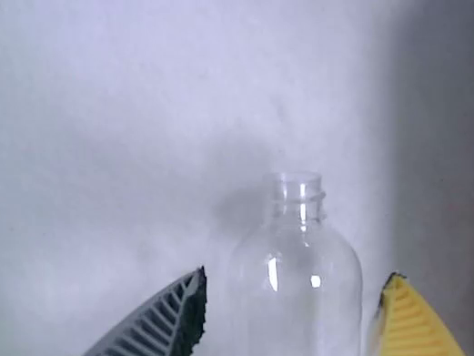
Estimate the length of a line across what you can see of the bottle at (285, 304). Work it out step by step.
Physical span ≈ 4.8 cm
Edge pixels: (233, 304), (359, 304)
Span in pixels = 359 − 233 = 126 px
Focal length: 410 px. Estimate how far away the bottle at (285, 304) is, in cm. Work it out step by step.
Depth = focal length × physical span / span in pixels = 410 × 4.8 / 126 = 15.6 cm
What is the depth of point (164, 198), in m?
0.146
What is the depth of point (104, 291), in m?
0.155
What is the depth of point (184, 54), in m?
0.135
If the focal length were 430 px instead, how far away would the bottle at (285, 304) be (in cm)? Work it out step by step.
Depth = focal length × physical span / span in pixels = 430 × 4.8 / 126 = 16.4 cm
